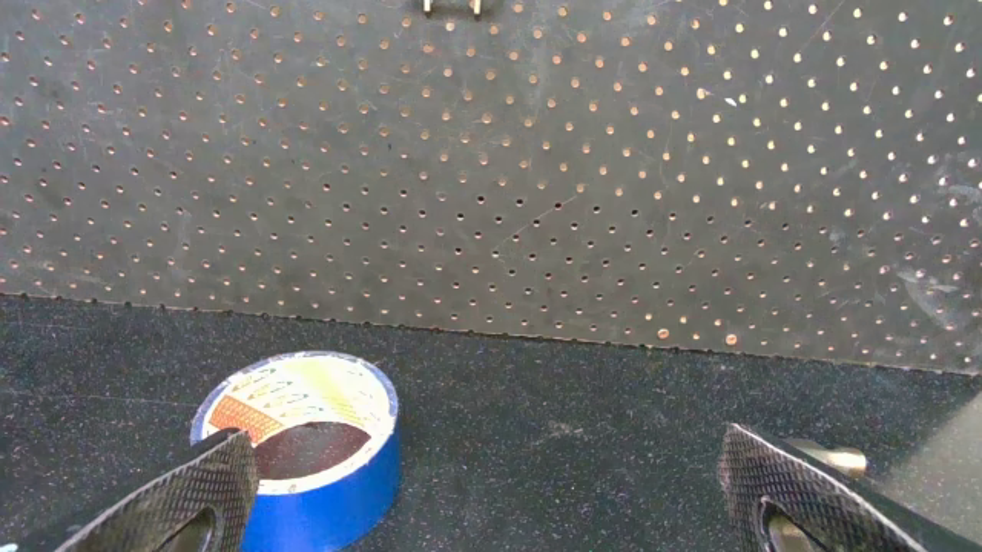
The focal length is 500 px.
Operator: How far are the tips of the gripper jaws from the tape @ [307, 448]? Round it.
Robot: About 22 cm from the tape @ [307, 448].
